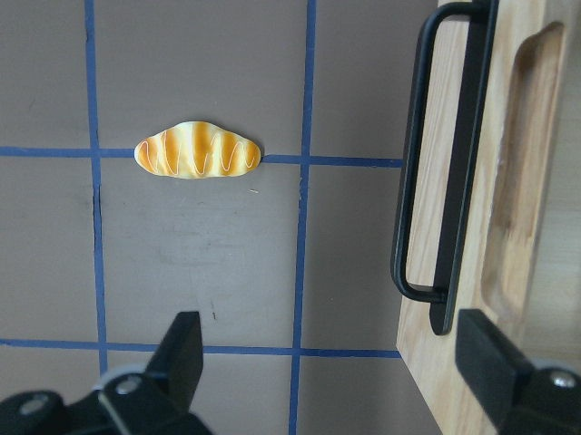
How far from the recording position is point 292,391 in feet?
1.784

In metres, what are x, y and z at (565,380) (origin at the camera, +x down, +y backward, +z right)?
(0.038, -0.098, 0.062)

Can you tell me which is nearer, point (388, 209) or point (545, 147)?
point (545, 147)

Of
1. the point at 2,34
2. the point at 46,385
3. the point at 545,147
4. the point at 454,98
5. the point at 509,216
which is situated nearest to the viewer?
the point at 545,147

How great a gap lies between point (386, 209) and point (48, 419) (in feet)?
1.465

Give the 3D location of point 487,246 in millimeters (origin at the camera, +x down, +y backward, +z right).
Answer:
(15, -210, 94)

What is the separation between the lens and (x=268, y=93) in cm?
47.7

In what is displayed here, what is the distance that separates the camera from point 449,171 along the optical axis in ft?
0.815

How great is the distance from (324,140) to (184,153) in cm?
15.6

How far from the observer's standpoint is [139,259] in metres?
0.509

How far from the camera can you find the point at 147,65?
0.470 metres

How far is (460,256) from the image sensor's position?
0.237 metres

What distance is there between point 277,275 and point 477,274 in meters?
0.324

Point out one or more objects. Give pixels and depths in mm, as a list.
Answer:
- handle [414,181]: 257 mm

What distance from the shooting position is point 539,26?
18.0 centimetres

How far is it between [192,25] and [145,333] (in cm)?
36.8

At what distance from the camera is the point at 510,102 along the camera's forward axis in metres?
0.200

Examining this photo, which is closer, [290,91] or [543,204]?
[543,204]
